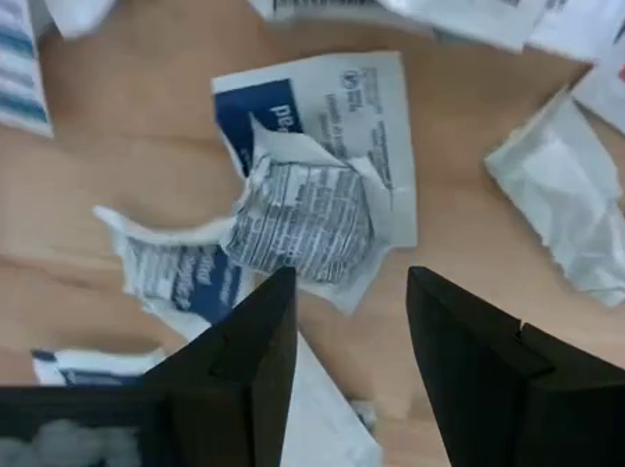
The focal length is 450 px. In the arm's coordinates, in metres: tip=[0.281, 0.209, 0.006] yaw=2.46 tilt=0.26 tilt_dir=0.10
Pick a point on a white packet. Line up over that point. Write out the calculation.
White packet: at (551, 167)
Spot straight below the gripper: (366, 272)
Offset right in the image: about 0.037 m
Offset up in the image: about 0.032 m
Image right, in the arm's axes = (cos(yaw), sin(yaw)) = (cos(2.46), sin(2.46)) = (-0.777, 0.630)
Image up, in the arm's axes = (-sin(yaw), cos(yaw)) = (-0.630, -0.777)
Move = offset right * image right + offset up * image up = 0.037 * (-0.777, 0.630) + 0.032 * (-0.630, -0.777) = (-0.049, -0.002) m
New position = tip + move = (0.281, 0.209) + (-0.049, -0.002) = (0.232, 0.207) m
Distance to move = sqrt((-0.049)^2 + (-0.002)^2) = 0.049 m
Lined up already (within 0.02 m)? 0.049 >= 0.02, so no
